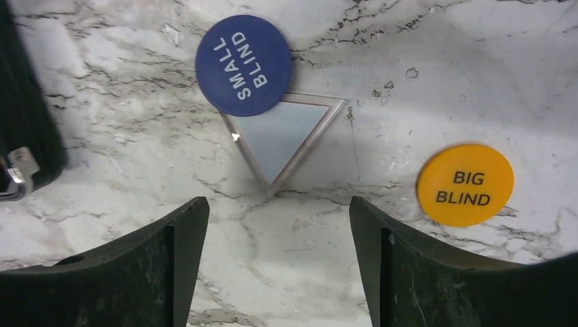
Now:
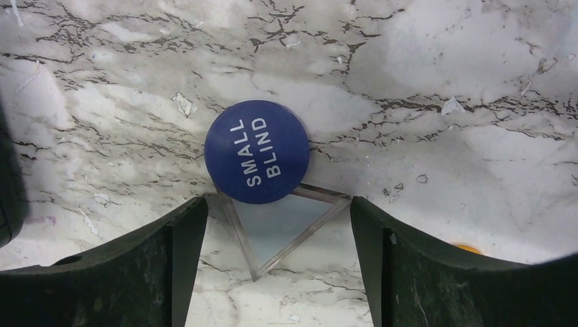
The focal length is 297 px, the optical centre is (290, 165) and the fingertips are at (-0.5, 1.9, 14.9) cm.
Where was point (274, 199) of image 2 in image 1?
[266, 109]
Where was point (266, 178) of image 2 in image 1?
[255, 89]
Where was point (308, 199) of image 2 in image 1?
[302, 105]
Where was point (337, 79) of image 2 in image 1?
out of view
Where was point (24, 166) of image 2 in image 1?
[58, 116]
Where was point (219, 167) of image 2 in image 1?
[211, 86]
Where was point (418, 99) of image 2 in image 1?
out of view
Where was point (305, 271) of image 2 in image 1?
[310, 190]
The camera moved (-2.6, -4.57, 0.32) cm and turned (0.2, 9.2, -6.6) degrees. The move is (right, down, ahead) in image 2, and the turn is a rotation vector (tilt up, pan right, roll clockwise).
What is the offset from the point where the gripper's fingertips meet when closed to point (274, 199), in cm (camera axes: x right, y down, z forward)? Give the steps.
Same point in image 1: (266, 109)
Lens distortion: small
Without the rotation = (266, 109) rotated by (-0.2, -9.2, 6.6) degrees = (224, 103)
Disparity in y = 103 - 199 = -96 px
Pixels from centre = 103 - 165 = -62 px
Depth = (focal length * move down - pixels from centre * move ahead) / disparity = (297 * (-4.57) - (-62) * 0.32) / (-96) = (-1357.29 - (-19.84)) / (-96) = -1337.45 / (-96) = 13.9 cm
Right of the camera = (x - centre x) * depth / focal length = (274 - 290) * 13.9 / 297 = -0.7 cm
Down from the camera = (y - centre y) * depth / focal length = (199 - 165) * 13.9 / 297 = 1.6 cm
From the fingertips = (right, down, depth) - fingertips = (-0.7, 1.6, 13.9) - (-0.5, 1.9, 14.9) = (-0.2, -0.3, -1.0) cm
Between the fingers? yes
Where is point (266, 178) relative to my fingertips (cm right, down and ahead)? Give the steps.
Same point in image 1: (255, 89)
Lens distortion: small
Without the rotation = (255, 89) rotated by (-0.2, -9.2, 6.6) degrees = (215, 81)
Disparity in y = 81 - 178 = -97 px
Pixels from centre = 81 - 165 = -84 px
Depth = (focal length * move down - pixels from centre * move ahead) / disparity = (297 * (-4.57) - (-84) * 0.32) / (-97) = (-1357.29 - (-26.88)) / (-97) = -1330.41 / (-97) = 13.7 cm
Right of the camera = (x - centre x) * depth / focal length = (266 - 290) * 13.7 / 297 = -1.1 cm
Down from the camera = (y - centre y) * depth / focal length = (178 - 165) * 13.7 / 297 = 0.6 cm
From the fingertips = (right, down, depth) - fingertips = (-1.1, 0.6, 13.7) - (-0.5, 1.9, 14.9) = (-0.6, -1.3, -1.2) cm
Between the fingers? maybe
